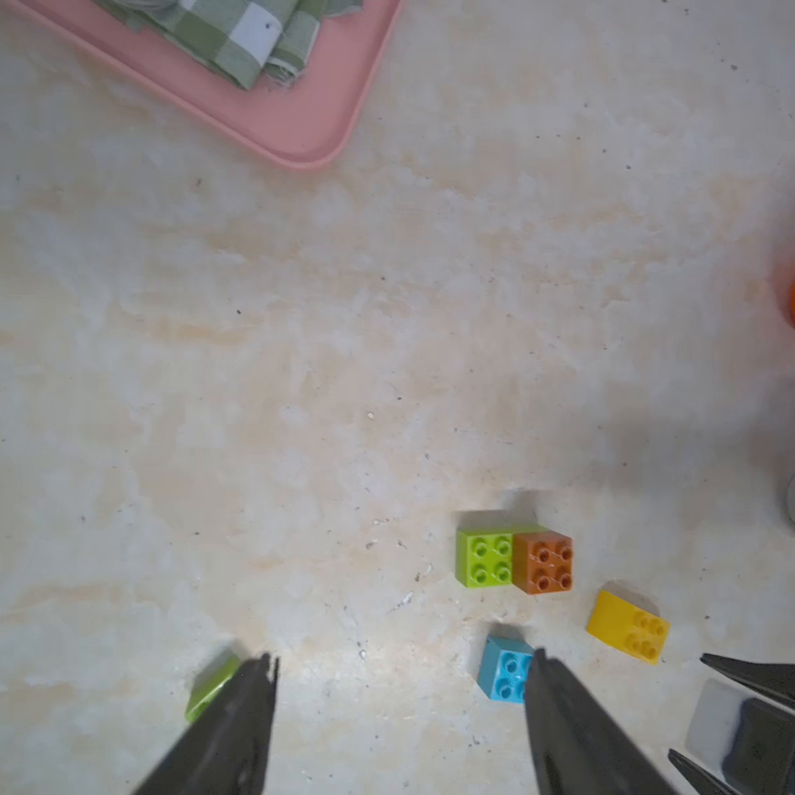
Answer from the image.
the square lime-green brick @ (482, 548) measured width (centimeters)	3.6
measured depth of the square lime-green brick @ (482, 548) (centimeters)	28.4
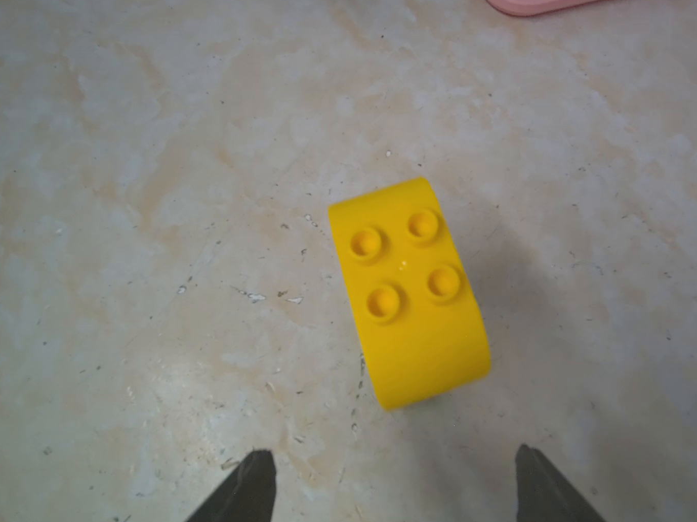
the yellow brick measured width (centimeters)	2.9
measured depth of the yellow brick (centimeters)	8.5
